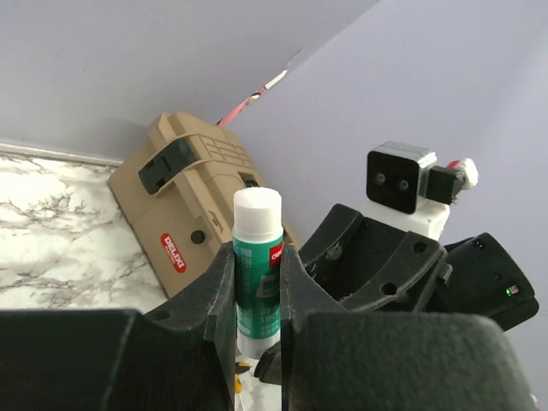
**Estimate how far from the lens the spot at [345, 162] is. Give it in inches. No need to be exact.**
Around 29 inches.

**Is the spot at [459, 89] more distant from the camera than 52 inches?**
No.

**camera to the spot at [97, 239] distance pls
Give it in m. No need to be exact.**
That's 0.56 metres.

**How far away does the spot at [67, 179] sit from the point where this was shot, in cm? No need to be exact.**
About 58 centimetres from the camera.

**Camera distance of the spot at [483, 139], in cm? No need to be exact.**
It's 65 centimetres away.

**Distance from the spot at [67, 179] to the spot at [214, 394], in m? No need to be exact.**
Close to 0.63 metres.

